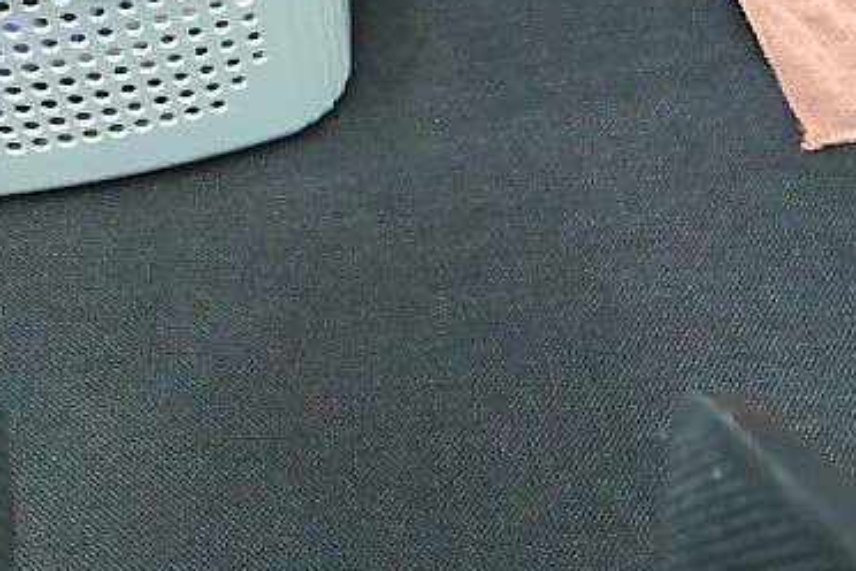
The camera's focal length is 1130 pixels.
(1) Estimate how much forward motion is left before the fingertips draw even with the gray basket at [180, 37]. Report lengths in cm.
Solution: 30.4 cm.
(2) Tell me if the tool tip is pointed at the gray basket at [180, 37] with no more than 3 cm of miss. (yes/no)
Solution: No.
